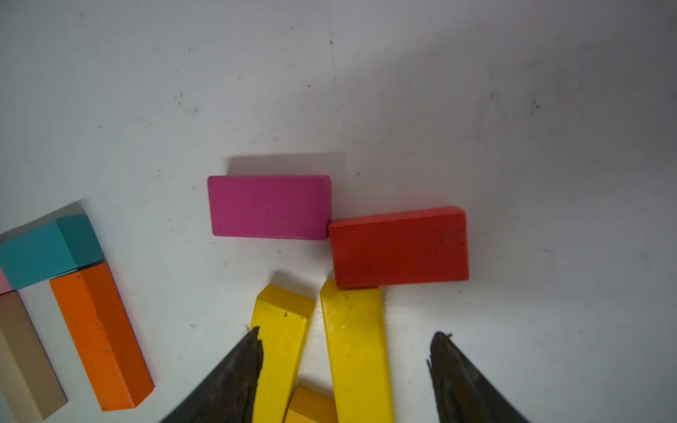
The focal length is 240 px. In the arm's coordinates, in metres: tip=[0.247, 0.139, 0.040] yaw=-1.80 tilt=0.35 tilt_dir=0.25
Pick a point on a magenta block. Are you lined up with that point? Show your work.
Magenta block: at (257, 206)
Spot straight below the gripper: (355, 314)
Gap right in the image ≈ -0.047 m
Gap up in the image ≈ 0.050 m
Image right, in the arm's axes = (cos(yaw), sin(yaw)) = (cos(-1.80), sin(-1.80)) = (-0.227, -0.974)
Image up, in the arm's axes = (-sin(yaw), cos(yaw)) = (0.974, -0.227)
Move = gap right × image right + gap up × image up = -0.047 × (-0.227, -0.974) + 0.050 × (0.974, -0.227) = (0.059, 0.034) m
New position = tip + move = (0.247, 0.139) + (0.059, 0.034) = (0.306, 0.173) m
Distance to move = √(0.059² + 0.034²) = 0.068 m
Lined up (within 0.02 m)? 0.068 ≥ 0.02, so no
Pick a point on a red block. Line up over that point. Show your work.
Red block: at (410, 247)
Spot straight below the gripper: (355, 314)
Gap right in the image ≈ 0.024 m
Gap up in the image ≈ 0.034 m
Image right, in the arm's axes = (cos(yaw), sin(yaw)) = (cos(-1.80), sin(-1.80)) = (-0.227, -0.974)
Image up, in the arm's axes = (-sin(yaw), cos(yaw)) = (0.974, -0.227)
Move = gap right × image right + gap up × image up = 0.024 × (-0.227, -0.974) + 0.034 × (0.974, -0.227) = (0.028, -0.031) m
New position = tip + move = (0.247, 0.139) + (0.028, -0.031) = (0.275, 0.108) m
Distance to move = √(0.028² + (-0.031)²) = 0.042 m
Lined up before moving (within 0.02 m)? 0.042 ≥ 0.02, so no
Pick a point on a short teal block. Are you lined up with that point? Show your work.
Short teal block: at (60, 247)
Spot straight below the gripper: (355, 314)
Gap right in the image ≈ -0.175 m
Gap up in the image ≈ 0.022 m
Image right, in the arm's axes = (cos(yaw), sin(yaw)) = (cos(-1.80), sin(-1.80)) = (-0.227, -0.974)
Image up, in the arm's axes = (-sin(yaw), cos(yaw)) = (0.974, -0.227)
Move = gap right × image right + gap up × image up = -0.175 × (-0.227, -0.974) + 0.022 × (0.974, -0.227) = (0.061, 0.165) m
New position = tip + move = (0.247, 0.139) + (0.061, 0.165) = (0.308, 0.304) m
Distance to move = √(0.061² + 0.165²) = 0.176 m
Lined up (within 0.02 m)? 0.176 ≥ 0.02, so no
